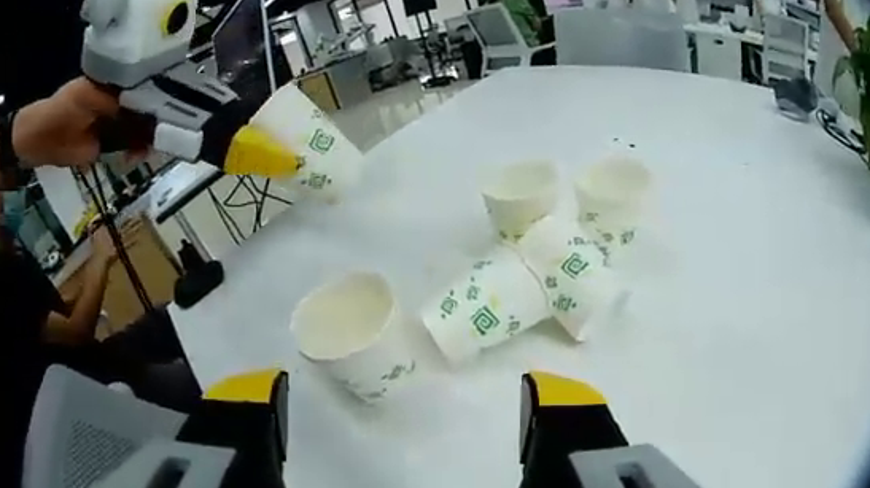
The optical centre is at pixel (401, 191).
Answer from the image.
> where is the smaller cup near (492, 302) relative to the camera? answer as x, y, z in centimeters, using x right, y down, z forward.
(6.0, 6.0, 21.3)
